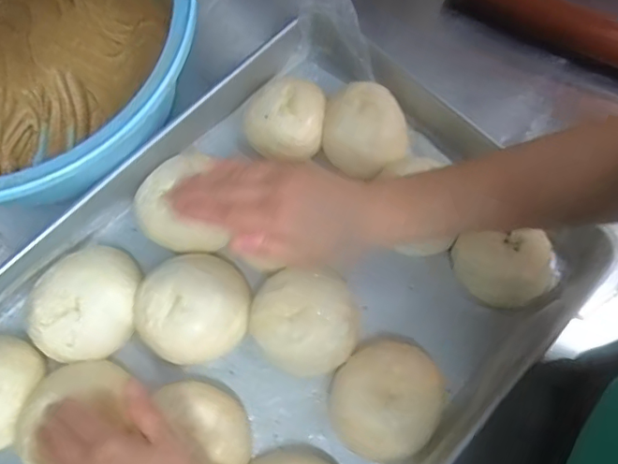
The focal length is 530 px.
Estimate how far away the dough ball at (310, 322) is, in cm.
48.4
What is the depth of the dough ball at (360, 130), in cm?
54.2
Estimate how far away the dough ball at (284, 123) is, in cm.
54.7
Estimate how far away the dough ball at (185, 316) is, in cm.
48.4
